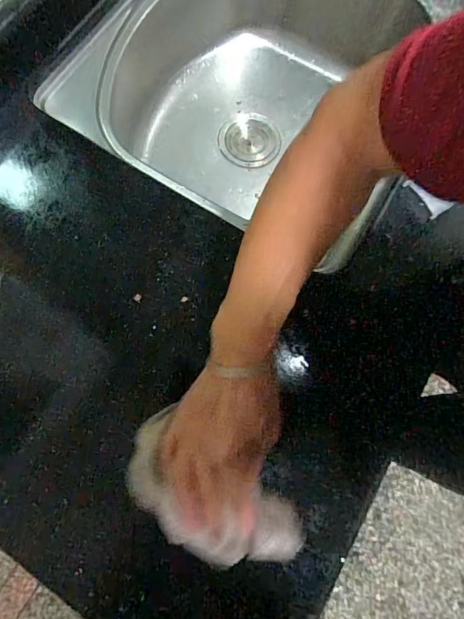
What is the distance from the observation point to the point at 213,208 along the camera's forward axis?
483 mm

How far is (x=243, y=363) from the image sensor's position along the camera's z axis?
1.169 ft

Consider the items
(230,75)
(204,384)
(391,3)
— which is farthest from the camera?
(230,75)

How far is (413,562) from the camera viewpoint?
116.4cm

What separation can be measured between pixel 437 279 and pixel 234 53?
1.853 feet

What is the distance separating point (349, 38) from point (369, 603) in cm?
123.4

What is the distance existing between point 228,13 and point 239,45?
5.6cm

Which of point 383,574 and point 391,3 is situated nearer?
point 391,3

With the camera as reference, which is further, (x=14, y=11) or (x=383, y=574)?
(x=383, y=574)

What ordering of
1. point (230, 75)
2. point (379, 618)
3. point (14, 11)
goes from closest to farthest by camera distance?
point (14, 11) < point (230, 75) < point (379, 618)

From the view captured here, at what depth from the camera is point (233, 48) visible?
731 millimetres

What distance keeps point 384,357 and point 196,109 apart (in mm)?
530

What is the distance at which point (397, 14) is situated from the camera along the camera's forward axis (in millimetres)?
666

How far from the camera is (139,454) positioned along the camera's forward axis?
0.373 meters

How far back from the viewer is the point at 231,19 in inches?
28.28

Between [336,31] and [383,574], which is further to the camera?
[383,574]

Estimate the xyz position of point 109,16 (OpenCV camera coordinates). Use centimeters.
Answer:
(-16.6, -39.7, 50.9)

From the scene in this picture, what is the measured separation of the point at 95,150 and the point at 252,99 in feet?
1.354

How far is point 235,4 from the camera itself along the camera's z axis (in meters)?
0.689

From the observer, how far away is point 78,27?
48.7 cm

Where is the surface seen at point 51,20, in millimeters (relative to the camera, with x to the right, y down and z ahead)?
(-224, -359, 459)

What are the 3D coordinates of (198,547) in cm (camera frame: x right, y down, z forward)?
(-3.2, 19.5, 37.3)

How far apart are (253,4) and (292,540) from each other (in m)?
0.803
